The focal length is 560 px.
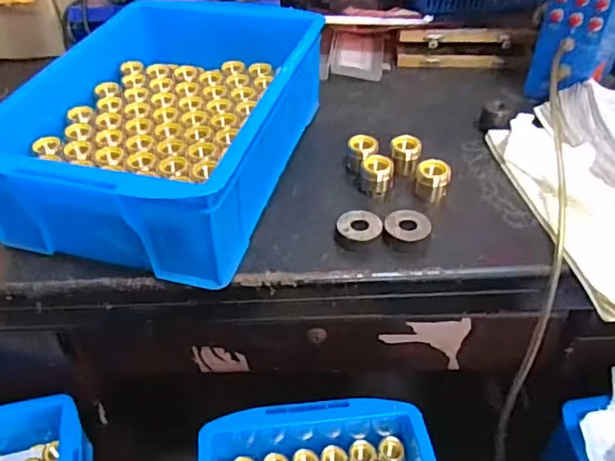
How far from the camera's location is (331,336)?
654mm

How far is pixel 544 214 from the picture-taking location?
53.7 cm

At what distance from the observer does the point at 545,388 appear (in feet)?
2.23

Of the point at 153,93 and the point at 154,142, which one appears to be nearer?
the point at 154,142

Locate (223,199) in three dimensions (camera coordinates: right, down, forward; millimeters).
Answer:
(-64, -24, 424)

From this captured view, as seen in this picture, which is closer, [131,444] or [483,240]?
[483,240]

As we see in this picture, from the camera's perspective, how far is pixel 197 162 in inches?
19.49

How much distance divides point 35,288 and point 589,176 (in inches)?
20.75

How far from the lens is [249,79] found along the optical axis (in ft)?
2.00

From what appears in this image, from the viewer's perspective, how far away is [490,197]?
1.833 feet

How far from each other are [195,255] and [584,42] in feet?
1.55

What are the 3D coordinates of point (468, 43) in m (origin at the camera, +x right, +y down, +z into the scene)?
(0.204, -0.238, 0.744)

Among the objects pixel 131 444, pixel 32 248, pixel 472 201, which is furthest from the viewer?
pixel 131 444

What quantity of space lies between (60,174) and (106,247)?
0.276ft

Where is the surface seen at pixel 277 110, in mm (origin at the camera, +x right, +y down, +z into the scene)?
(-29, -112, 526)

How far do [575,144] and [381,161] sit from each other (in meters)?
0.20

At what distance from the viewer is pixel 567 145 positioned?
58.9cm

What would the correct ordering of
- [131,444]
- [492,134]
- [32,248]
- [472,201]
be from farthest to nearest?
[131,444]
[492,134]
[472,201]
[32,248]

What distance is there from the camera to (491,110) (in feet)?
2.07

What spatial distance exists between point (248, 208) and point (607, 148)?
1.208ft

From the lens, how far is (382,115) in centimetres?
67.1

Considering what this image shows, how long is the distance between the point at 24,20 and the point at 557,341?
0.80 meters

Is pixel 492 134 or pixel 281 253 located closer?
pixel 281 253
